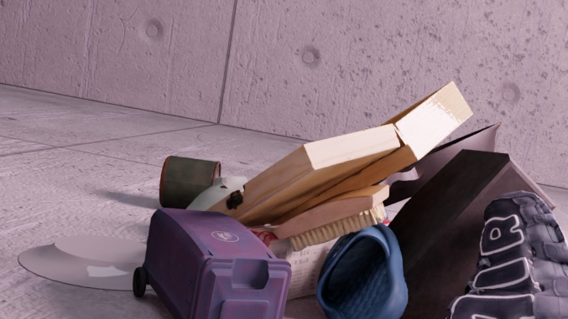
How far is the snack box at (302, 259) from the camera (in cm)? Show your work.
Edges: (259, 237), (341, 237)
Real size ≈ 9.5 cm
Size in the image = 341 - 259 = 82 px
Focal length ≈ 770 px
Depth = focal length × real size / size in the image = 770 × 9.5 / 82 = 89.2 cm
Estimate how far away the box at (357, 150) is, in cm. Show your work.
Edges: (208, 210), (466, 103)
Real size ≈ 30.3 cm
Size in the image = √((466 - 208)² + (210 - 103)²) = 279 px
Depth = focal length × real size / size in the image = 770 × 30.3 / 279 = 83.6 cm
